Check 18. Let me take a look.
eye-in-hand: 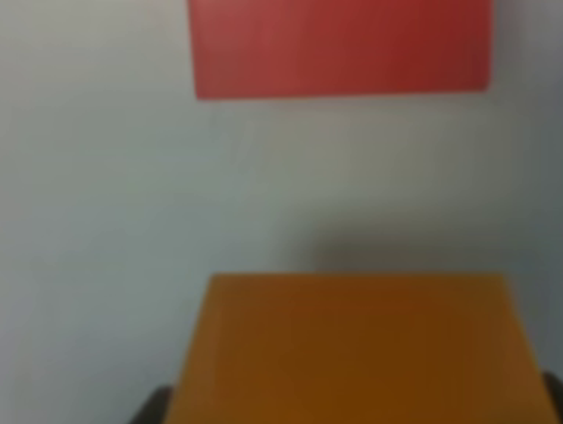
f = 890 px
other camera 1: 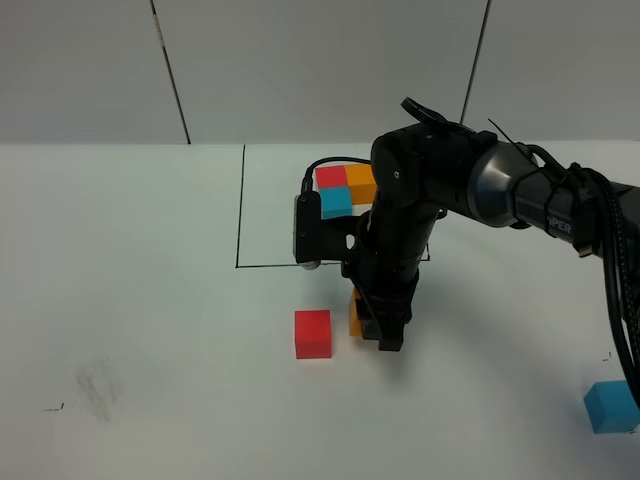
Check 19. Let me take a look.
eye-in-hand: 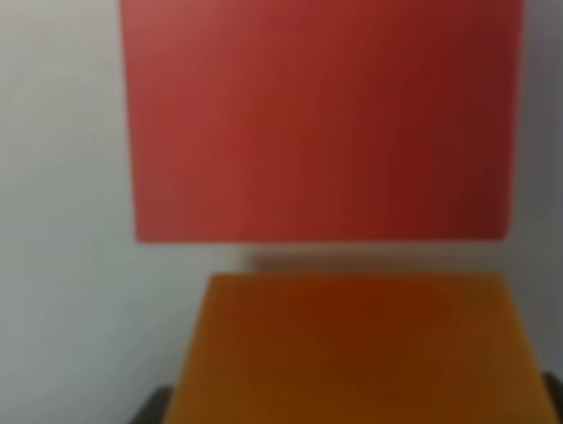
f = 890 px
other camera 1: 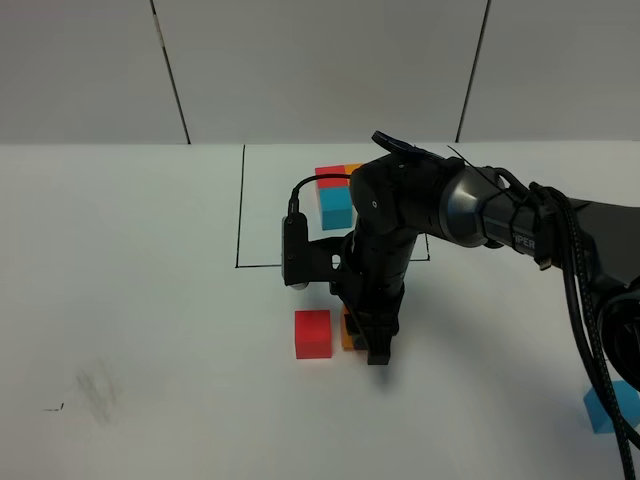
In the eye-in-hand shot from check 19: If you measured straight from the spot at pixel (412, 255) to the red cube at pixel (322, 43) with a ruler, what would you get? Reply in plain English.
It comes to 5.8 cm.
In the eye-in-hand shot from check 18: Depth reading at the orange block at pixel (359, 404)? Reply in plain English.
Close to 10.9 cm.
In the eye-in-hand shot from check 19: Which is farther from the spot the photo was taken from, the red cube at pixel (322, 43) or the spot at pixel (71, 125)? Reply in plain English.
I think the spot at pixel (71, 125).
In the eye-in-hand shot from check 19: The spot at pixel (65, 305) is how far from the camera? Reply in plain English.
Maybe 14.9 cm.
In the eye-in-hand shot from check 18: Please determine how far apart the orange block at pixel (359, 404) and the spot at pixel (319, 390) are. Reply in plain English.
The distance is about 0.5 cm.
